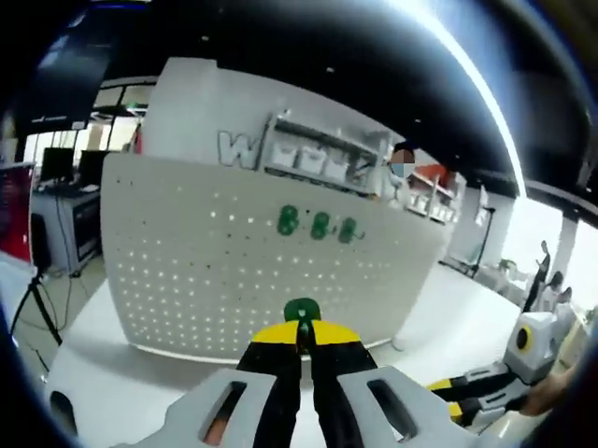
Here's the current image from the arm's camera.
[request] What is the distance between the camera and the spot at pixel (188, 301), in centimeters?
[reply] around 26.4 cm
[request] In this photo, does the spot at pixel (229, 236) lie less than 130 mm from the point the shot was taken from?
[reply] no
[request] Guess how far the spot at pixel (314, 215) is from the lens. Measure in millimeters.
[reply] around 292 mm
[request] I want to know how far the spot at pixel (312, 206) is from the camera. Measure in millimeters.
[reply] around 287 mm
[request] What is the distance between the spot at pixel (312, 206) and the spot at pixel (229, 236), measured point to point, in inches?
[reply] around 4.9 in
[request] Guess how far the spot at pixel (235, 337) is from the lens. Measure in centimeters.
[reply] around 31.3 cm
